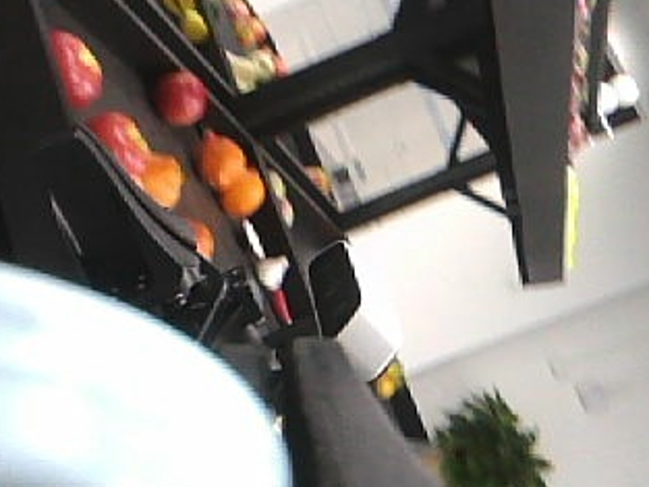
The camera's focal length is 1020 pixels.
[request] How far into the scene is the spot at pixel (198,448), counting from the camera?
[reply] 9.1 cm
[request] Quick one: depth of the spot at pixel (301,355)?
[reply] 11.7 cm
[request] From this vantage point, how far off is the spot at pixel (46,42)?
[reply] 116.7 cm
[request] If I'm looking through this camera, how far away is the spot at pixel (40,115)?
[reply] 114.0 cm
